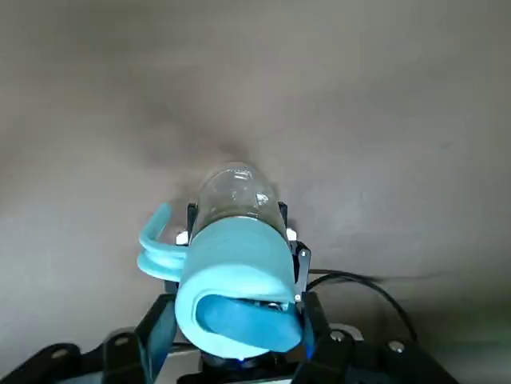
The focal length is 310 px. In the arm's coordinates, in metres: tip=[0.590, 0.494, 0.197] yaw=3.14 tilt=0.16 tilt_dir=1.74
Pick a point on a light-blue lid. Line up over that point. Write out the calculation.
Light-blue lid: pixel (235, 273)
Going straight down, the gripper lands at: (239, 301)
Error right in the picture ≈ 0.000 m
Error up in the picture ≈ 0.025 m
Picture right, in the arm's axes = (cos(yaw), sin(yaw)) = (cos(3.14), sin(3.14)) = (-1.000, 0.002)
Picture up, in the arm's axes = (-sin(yaw), cos(yaw)) = (-0.002, -1.000)
Move = error right × picture right + error up × picture up = 0.000 × (-1.000, 0.002) + 0.025 × (-0.002, -1.000) = (0.000, -0.025) m
Target = tip + move = (0.590, 0.494) + (0.000, -0.025) = (0.590, 0.469) m
Length of the move = √(0.000² + (-0.025)²) = 0.025 m
Lined up before moving (within 0.02 m)? 0.025 ≥ 0.02, so no
